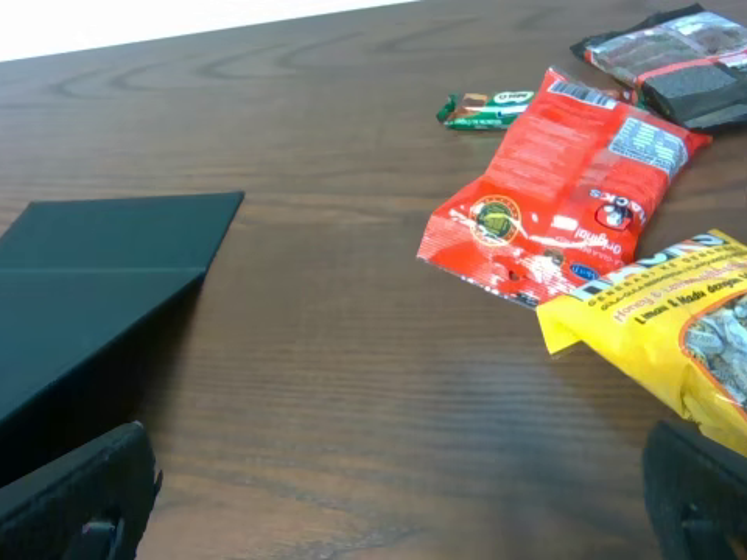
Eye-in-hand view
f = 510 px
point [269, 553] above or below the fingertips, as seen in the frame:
below
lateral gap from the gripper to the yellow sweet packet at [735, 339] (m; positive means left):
-0.130
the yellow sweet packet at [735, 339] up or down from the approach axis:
down
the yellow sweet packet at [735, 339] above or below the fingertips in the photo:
above
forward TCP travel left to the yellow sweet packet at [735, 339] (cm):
9.3
